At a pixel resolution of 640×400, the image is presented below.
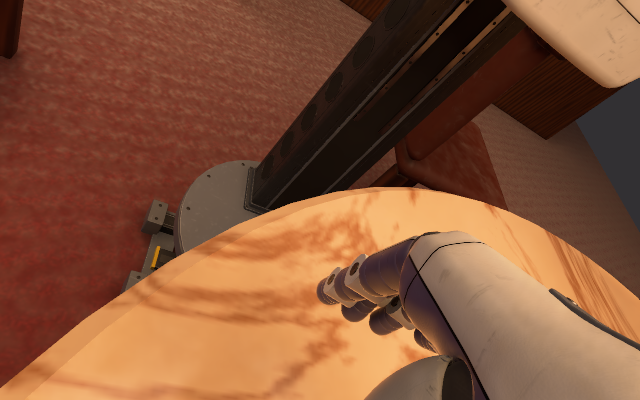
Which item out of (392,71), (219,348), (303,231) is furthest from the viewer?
(392,71)

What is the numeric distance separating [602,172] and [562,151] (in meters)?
0.744

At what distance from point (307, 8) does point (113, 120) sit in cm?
150.1

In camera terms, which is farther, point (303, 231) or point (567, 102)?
point (567, 102)

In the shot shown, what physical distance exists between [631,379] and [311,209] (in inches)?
11.32

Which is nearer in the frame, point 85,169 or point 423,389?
point 423,389

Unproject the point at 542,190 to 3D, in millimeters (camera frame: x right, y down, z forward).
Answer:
(1520, -65, 2919)

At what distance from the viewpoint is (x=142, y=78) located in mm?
1386

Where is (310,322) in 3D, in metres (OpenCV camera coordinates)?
(-0.006, 0.083, 0.288)

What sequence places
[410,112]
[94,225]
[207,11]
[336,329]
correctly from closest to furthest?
[336,329] < [410,112] < [94,225] < [207,11]

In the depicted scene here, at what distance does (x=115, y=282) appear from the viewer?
0.993m

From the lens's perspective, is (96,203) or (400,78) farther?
(96,203)

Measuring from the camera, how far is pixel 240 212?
3.203 ft

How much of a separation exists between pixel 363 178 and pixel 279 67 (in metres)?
0.619

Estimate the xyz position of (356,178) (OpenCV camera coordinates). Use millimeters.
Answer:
(79, -46, 923)

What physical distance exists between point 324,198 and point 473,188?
996mm

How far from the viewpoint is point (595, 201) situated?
3.477 metres

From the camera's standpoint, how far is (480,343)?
8.9 cm

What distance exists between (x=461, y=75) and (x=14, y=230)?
970mm

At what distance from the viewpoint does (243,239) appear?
29.4 centimetres

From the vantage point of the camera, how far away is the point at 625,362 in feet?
0.235

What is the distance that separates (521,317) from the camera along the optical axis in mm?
89

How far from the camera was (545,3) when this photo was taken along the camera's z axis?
0.432m
